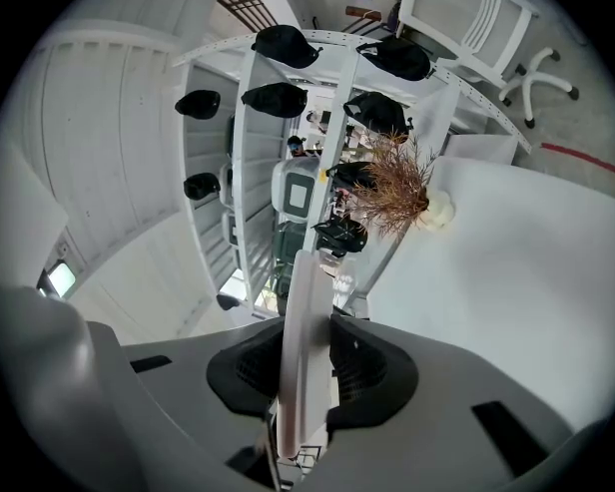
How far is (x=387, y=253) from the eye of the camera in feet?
2.376

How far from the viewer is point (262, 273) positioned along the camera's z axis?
4.846 feet

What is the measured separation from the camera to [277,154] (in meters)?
1.065

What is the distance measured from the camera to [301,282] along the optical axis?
0.314 ft

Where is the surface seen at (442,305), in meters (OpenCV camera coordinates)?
(0.292, 0.132, 0.247)

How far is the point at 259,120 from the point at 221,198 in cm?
54.3

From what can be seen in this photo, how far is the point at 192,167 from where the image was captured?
2.503 ft

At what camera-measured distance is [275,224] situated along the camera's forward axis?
4.865 ft

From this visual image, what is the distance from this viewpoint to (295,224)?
1.002 meters

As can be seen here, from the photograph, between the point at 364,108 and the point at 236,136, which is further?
the point at 236,136

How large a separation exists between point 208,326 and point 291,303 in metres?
4.180

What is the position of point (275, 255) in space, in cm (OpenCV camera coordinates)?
(-23.3, 7.2, 107.4)

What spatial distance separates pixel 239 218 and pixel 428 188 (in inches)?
34.08

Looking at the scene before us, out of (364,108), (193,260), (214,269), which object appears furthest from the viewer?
(193,260)

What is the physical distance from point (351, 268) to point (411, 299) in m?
0.788

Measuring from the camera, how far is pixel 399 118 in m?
0.361

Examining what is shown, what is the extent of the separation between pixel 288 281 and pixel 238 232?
1.804 ft

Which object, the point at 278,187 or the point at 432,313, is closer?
the point at 432,313

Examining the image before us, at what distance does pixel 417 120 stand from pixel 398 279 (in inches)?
32.20

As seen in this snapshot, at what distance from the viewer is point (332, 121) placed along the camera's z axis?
0.471 metres

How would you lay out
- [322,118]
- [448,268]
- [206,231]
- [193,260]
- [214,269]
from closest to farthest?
[448,268], [322,118], [206,231], [214,269], [193,260]

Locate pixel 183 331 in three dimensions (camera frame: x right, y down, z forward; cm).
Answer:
(-225.9, 155.6, 209.2)
